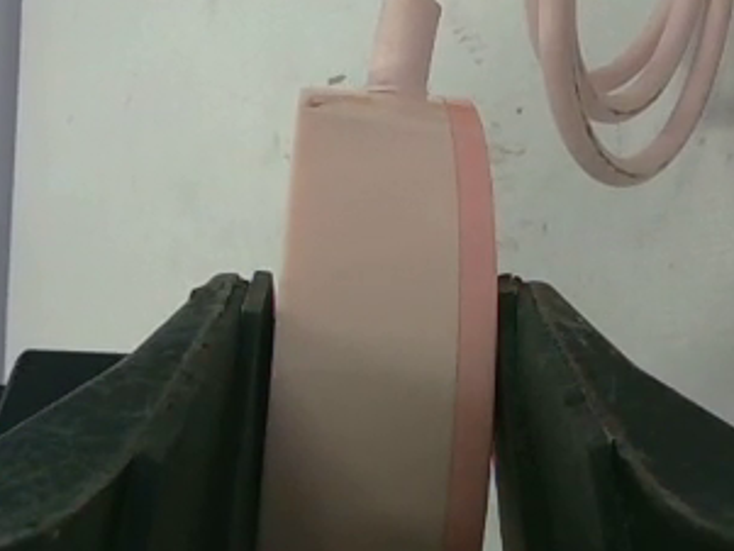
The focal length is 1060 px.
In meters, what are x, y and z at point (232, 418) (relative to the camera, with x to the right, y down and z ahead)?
(-0.014, 0.015, 0.113)

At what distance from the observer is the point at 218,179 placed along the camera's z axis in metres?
0.52

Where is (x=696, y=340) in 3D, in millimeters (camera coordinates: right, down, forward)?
(93, 18, 298)

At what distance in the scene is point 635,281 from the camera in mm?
315

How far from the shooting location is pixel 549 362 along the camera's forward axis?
4.24 inches

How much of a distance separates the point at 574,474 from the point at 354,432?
0.05m

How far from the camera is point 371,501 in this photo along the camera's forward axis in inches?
5.06

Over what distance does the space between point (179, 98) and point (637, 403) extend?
19.40 inches

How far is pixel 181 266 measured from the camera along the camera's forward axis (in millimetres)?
545

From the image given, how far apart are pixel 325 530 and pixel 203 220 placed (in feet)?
1.35

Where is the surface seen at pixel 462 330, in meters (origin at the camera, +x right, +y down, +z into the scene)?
(0.012, 0.006, 0.130)

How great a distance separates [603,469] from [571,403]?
0.02m

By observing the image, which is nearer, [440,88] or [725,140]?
[725,140]

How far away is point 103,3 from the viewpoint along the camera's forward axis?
0.65 meters

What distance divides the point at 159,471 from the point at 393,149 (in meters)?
0.07

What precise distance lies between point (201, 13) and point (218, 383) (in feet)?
1.54

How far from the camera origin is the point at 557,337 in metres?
0.11

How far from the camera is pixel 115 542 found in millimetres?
70

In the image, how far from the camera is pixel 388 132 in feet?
0.47

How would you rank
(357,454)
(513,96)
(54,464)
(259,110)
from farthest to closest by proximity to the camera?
(259,110), (513,96), (357,454), (54,464)

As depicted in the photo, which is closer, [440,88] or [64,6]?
[440,88]

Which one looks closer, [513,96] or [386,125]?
[386,125]

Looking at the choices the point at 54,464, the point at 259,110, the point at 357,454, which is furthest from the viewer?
the point at 259,110
